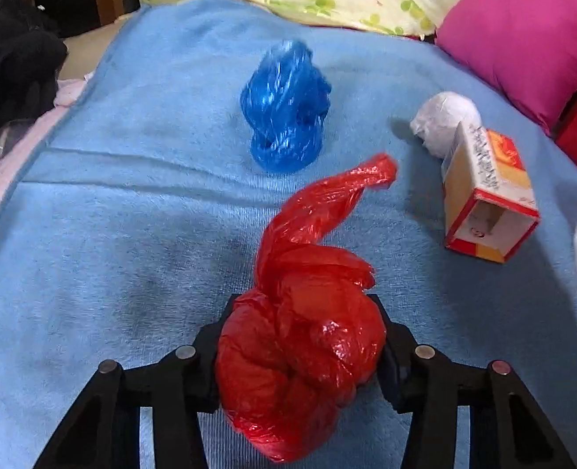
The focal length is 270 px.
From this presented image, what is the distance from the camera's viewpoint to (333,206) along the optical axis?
0.347 ft

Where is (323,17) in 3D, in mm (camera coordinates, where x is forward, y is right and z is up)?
(484, 75, 510)

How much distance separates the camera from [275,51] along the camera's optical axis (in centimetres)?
15.2

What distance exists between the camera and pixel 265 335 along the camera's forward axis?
0.246 feet

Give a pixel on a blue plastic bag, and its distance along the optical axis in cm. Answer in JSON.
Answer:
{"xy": [287, 110], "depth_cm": 15.0}

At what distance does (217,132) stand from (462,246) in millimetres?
201

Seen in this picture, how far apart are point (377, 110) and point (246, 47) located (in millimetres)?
247

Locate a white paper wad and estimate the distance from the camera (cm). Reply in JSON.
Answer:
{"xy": [446, 117], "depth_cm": 15.7}

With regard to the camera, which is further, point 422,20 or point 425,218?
point 422,20

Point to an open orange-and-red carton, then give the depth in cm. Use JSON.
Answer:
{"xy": [485, 192], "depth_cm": 10.7}

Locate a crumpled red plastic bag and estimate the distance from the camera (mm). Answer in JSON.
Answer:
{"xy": [302, 349], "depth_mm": 71}

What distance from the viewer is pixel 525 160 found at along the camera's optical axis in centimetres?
19.9

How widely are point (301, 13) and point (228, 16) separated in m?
0.23

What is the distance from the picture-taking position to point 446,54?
41.7 cm

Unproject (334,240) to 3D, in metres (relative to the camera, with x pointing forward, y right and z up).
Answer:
(0.152, 0.026, -0.004)

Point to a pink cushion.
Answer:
[523,35]

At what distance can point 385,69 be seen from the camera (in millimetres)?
291

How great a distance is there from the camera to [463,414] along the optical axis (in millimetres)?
92

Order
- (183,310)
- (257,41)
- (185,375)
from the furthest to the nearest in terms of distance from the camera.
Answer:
(257,41) → (183,310) → (185,375)

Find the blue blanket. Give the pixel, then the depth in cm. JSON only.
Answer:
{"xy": [104, 238], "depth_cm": 15.2}

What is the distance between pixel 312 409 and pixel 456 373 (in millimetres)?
45

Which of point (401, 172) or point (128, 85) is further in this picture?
point (128, 85)

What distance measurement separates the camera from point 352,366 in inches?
2.74
